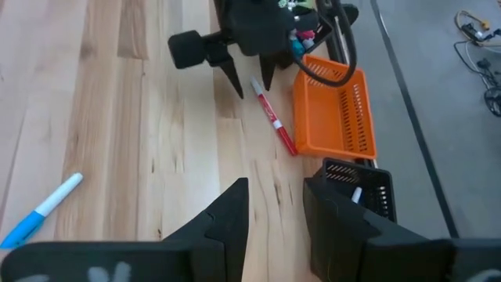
Question: Would it be a mistake to describe the red marker near 273,117 as being to the left of the blue-and-white marker near 43,207 in this photo?
Answer: Yes

Question: If the rule is 'grab the blue-and-white marker near 43,207 unless it is closer to the camera than the red marker near 273,117', should the blue-and-white marker near 43,207 be grabbed?
Answer: No

Question: Does nudging the blue-and-white marker near 43,207 toward the left edge of the picture mean closing in on the red marker near 273,117 sideways?
Answer: No

Question: Moving the black bin near 356,192 away from the photo's centre by pushing: which side is the pusher on, left or right?
Answer: Left

